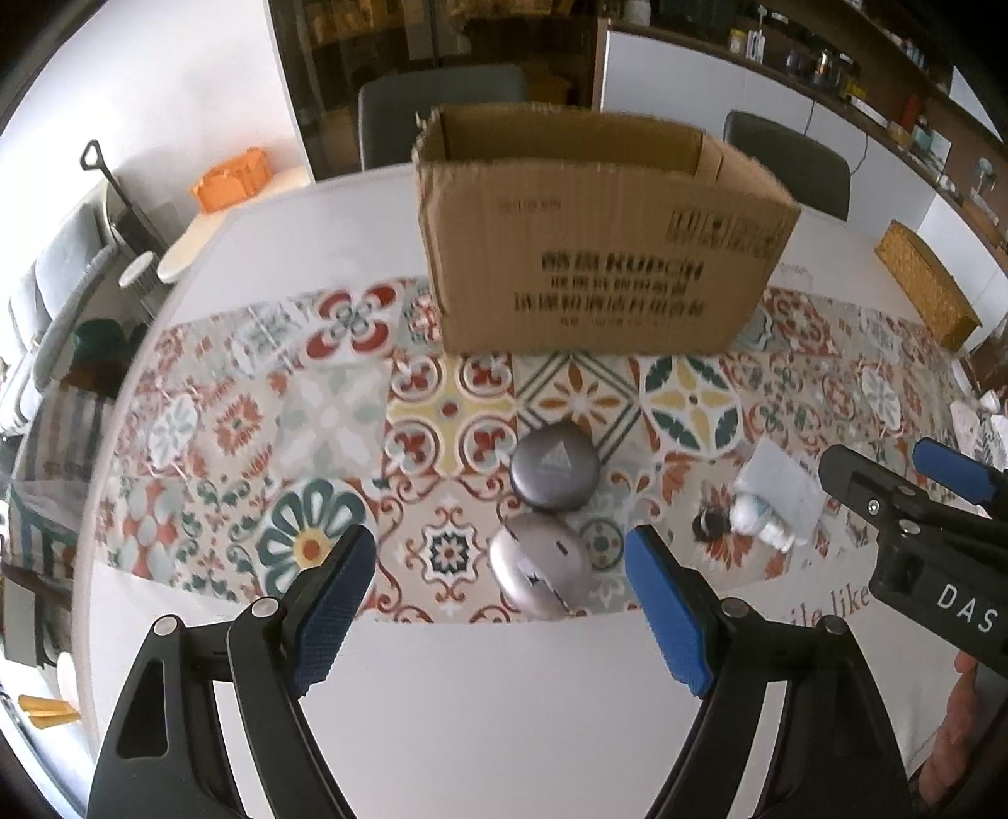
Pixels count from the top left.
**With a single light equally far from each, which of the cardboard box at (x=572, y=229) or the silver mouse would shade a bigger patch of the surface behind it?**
the cardboard box

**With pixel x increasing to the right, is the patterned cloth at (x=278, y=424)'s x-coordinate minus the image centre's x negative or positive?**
negative

